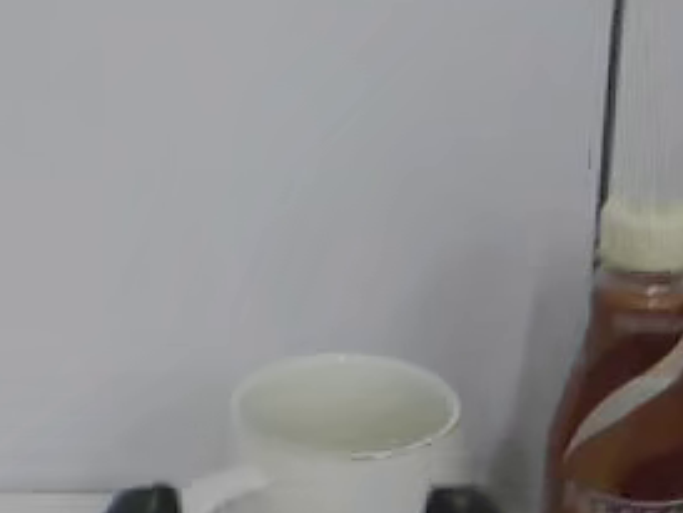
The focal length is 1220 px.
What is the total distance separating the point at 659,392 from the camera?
42.4 centimetres

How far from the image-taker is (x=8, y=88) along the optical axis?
48.4cm

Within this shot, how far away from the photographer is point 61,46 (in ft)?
1.572

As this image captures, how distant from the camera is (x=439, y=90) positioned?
1.608 feet

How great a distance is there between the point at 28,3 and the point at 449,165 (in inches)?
7.06

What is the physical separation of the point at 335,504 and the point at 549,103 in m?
0.187

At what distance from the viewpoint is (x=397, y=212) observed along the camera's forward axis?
0.507 meters

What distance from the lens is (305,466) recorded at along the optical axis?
403 mm

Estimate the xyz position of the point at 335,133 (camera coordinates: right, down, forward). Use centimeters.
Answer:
(-0.3, -5.0, 49.5)

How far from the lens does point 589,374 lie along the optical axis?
1.424 feet

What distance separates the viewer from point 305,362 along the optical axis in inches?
18.69

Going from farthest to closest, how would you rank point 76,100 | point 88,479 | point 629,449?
point 88,479, point 76,100, point 629,449

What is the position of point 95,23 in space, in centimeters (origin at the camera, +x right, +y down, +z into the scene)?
(-9.7, -9.2, 47.7)

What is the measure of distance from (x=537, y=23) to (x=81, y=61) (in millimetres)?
180

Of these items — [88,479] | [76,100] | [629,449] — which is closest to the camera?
[629,449]

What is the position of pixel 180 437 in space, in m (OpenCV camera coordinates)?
(-0.071, 0.080, 0.539)

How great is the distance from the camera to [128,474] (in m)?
0.544

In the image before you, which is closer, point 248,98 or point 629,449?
point 629,449

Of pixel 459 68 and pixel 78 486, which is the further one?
pixel 78 486

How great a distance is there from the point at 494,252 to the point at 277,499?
158 mm

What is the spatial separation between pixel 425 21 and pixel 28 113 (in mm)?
162

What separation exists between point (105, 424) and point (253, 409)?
112mm
